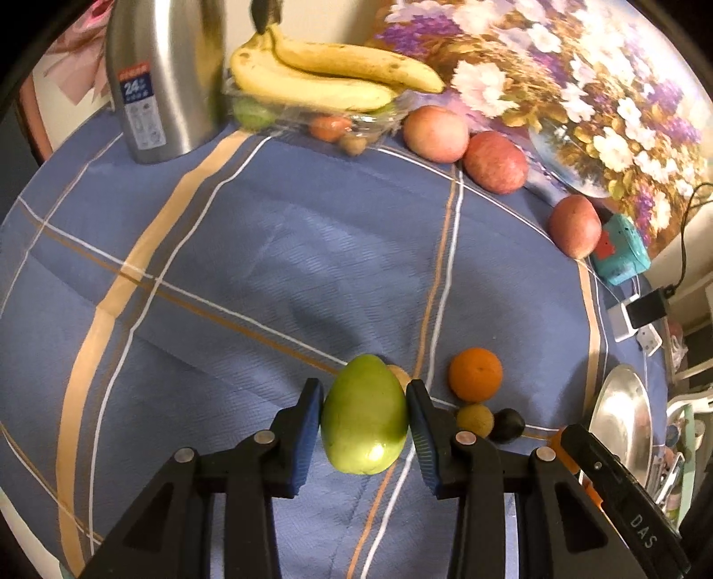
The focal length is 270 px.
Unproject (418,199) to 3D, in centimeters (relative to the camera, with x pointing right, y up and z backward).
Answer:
(5.3, 10.4, -23.1)

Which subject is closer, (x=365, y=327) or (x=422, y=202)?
(x=365, y=327)

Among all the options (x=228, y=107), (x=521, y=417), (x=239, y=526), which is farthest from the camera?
(x=228, y=107)

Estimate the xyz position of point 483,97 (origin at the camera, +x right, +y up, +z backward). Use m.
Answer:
(0.147, 0.258, -0.226)

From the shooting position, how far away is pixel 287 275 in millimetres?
177

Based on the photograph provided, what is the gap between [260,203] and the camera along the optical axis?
19.3cm

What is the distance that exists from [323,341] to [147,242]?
161 mm

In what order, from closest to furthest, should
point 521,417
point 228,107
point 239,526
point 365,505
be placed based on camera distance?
1. point 239,526
2. point 365,505
3. point 521,417
4. point 228,107

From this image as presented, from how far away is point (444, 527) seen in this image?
0.453 feet

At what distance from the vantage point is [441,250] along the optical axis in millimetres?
215

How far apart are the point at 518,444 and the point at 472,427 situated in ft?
0.208

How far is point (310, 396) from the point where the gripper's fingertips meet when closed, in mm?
37

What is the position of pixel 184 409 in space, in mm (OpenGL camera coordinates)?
(-106, -58, -132)

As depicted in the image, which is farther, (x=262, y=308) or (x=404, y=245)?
(x=404, y=245)

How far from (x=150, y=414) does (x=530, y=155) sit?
0.468 m

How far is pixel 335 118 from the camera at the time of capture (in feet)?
0.668

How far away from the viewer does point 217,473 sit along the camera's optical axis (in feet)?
0.198

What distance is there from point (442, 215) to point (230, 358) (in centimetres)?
20.9

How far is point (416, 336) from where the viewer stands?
0.183m

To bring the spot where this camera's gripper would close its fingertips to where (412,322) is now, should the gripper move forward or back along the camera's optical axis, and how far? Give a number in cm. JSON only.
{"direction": "forward", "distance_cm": 5.6}

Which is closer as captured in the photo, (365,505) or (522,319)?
(365,505)

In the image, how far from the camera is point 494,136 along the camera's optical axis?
22.7 centimetres

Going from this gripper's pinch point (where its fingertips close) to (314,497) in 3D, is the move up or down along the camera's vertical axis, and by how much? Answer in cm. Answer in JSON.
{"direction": "down", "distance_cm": 7.4}

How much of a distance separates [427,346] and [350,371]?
8.7 cm

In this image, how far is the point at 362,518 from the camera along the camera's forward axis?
133 millimetres

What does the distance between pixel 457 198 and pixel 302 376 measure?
0.221 m

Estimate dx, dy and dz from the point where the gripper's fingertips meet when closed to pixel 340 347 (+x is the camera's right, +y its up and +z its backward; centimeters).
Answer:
(-1.2, 1.3, -3.8)
